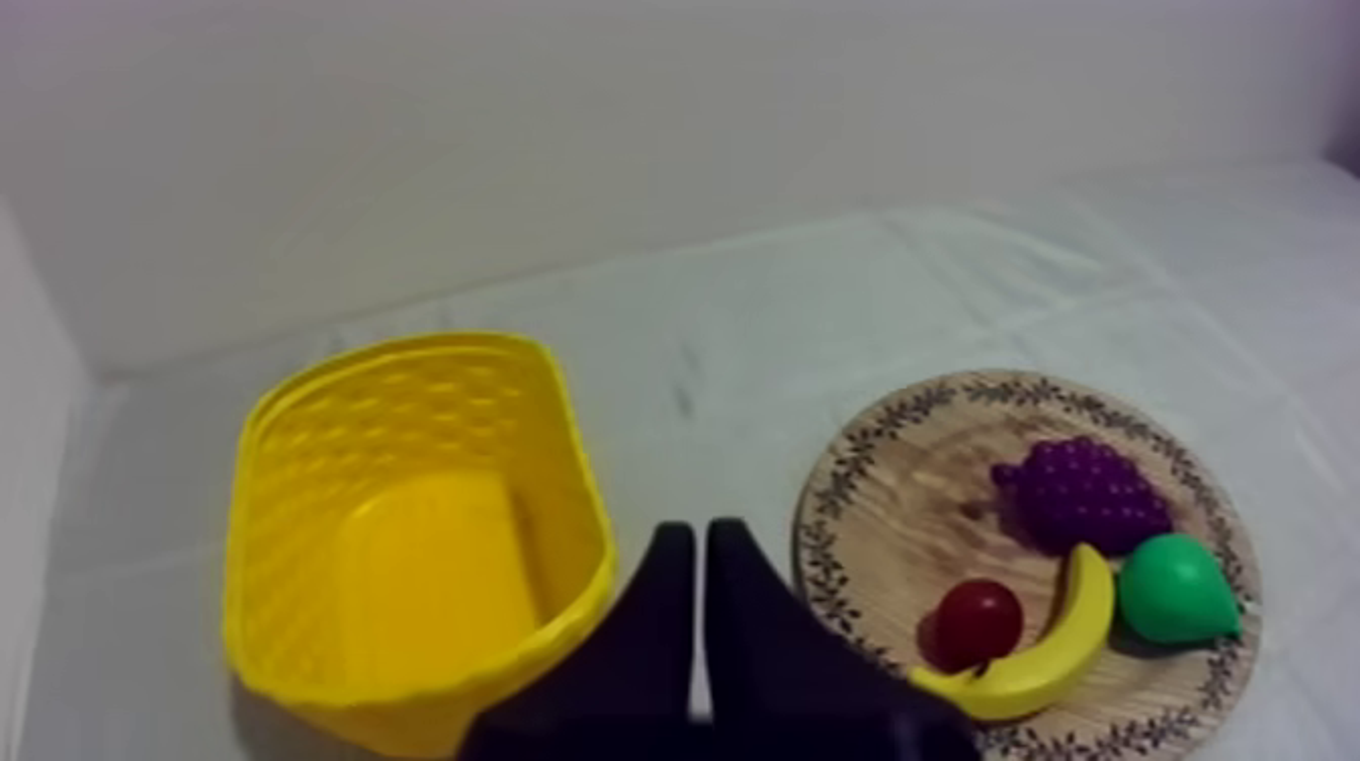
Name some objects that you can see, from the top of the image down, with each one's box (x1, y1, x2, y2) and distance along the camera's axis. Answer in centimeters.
1. yellow plastic basket: [223, 334, 615, 757]; 48.7 cm
2. round wooden plate: [793, 370, 1261, 761]; 49.5 cm
3. purple toy grapes: [990, 437, 1172, 557]; 43.9 cm
4. green toy fruit: [1117, 534, 1241, 644]; 37.6 cm
5. yellow toy banana: [909, 544, 1115, 721]; 36.0 cm
6. red toy fruit: [935, 579, 1024, 672]; 38.5 cm

